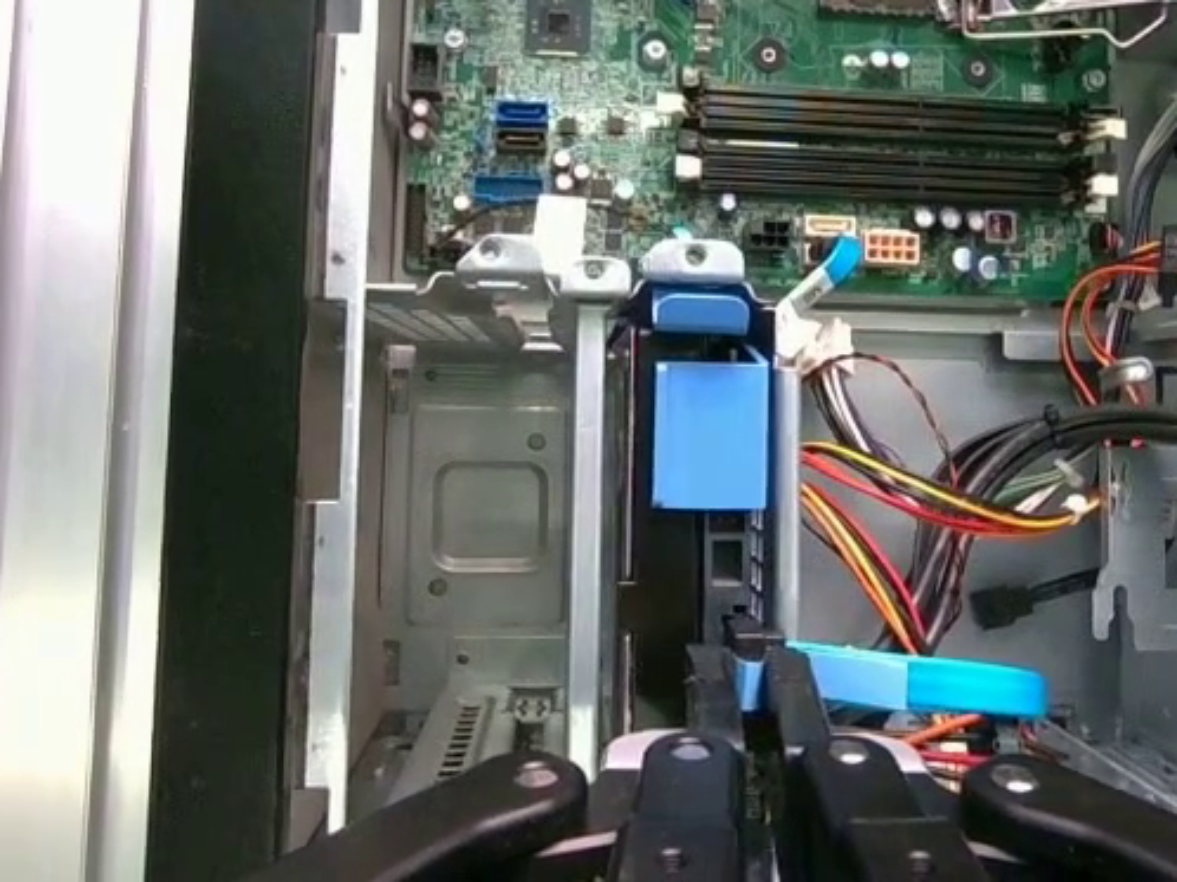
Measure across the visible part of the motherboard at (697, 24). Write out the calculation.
Real size ~ 22.3 cm
Edges: (412, 24), (1064, 24)
Size in pixels = 1064 - 412 = 652 px
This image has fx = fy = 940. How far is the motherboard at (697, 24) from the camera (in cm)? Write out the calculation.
Distance from the camera = focal length * real size / size in pixels = 940 * 22.3 / 652 = 32.2 cm
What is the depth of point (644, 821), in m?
0.09
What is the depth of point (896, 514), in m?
0.32
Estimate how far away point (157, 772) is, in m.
0.14
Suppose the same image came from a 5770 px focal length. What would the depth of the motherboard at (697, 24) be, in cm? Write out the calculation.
Distance from the camera = focal length * real size / size in pixels = 5770 * 22.3 / 652 = 197.3 cm
